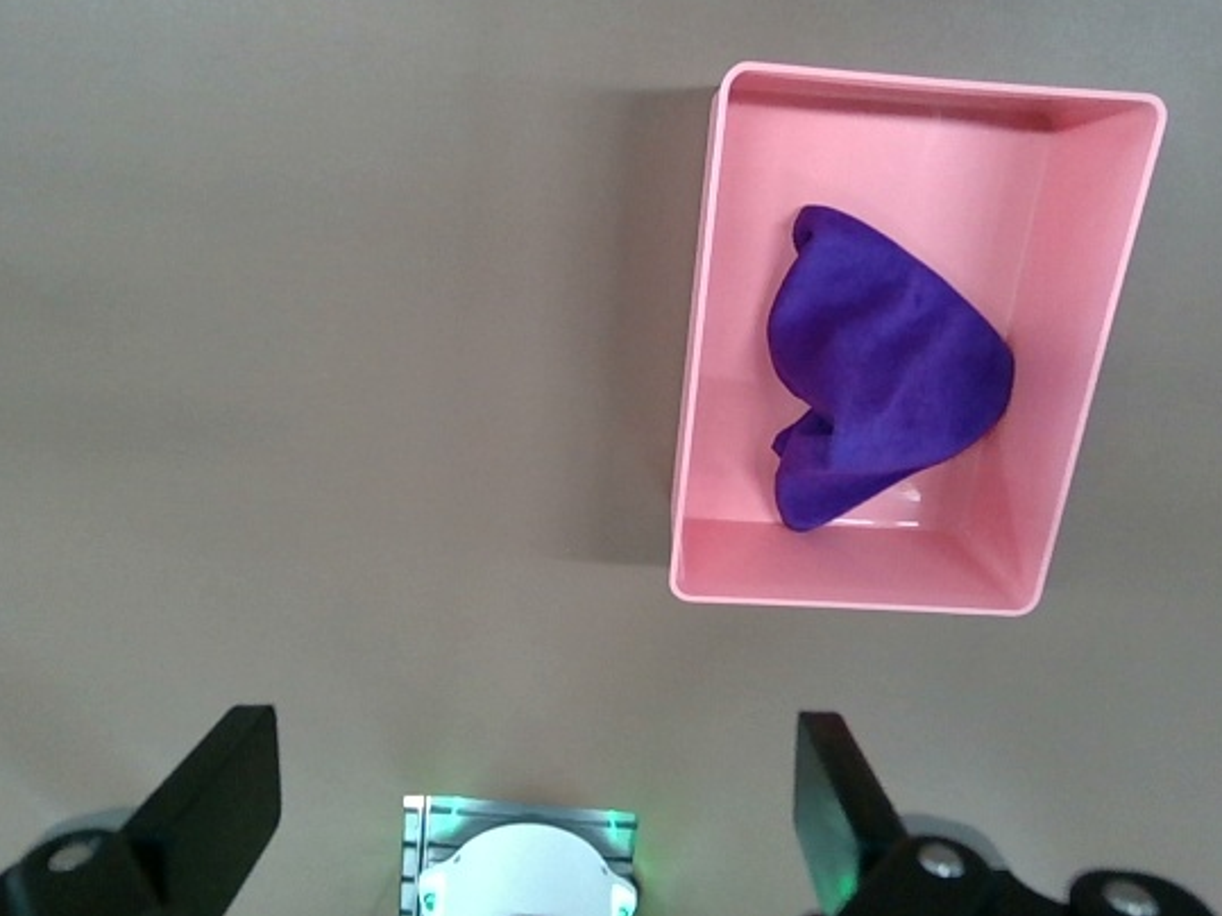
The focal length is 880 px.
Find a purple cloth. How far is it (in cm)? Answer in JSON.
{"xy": [898, 366], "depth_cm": 57.1}
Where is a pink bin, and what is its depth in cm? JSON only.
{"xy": [1010, 184], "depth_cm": 57.1}
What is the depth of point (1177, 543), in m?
0.66
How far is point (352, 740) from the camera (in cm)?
71.3
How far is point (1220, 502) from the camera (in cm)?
65.2
